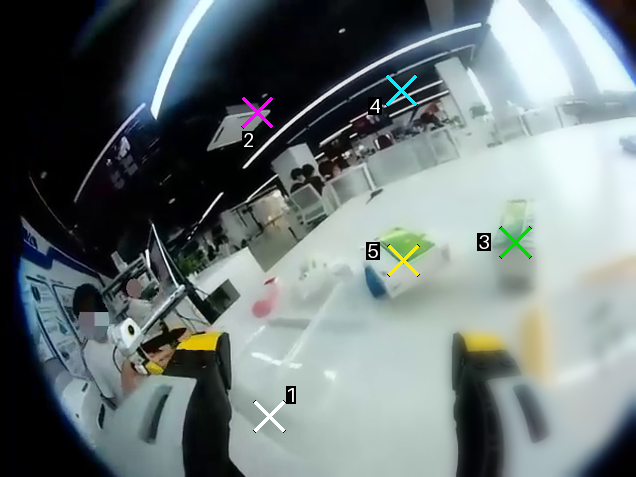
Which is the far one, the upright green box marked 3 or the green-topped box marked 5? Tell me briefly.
The green-topped box is the farther one.
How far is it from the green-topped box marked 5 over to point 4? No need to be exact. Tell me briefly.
That's roughly 5734 mm.
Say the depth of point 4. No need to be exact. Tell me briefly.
Depth: 4185 mm.
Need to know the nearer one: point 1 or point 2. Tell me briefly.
point 1
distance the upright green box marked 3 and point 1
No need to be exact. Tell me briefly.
About 322 mm, straight-line.
